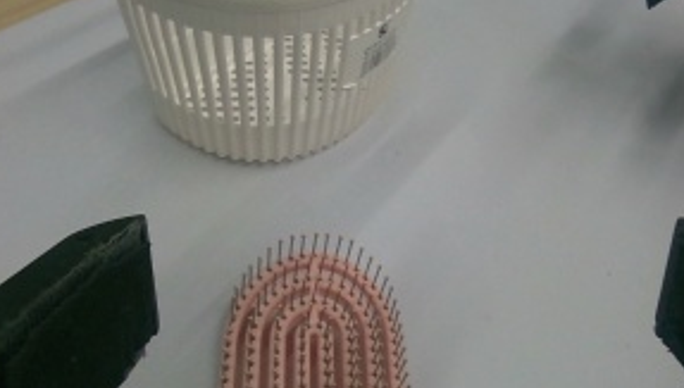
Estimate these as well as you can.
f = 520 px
nearer the camera, the point at <187, 210> or the brush: the brush
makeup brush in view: NO
camera depth of the point at <496, 41>: 381 mm
basket (x, y): <265, 58>
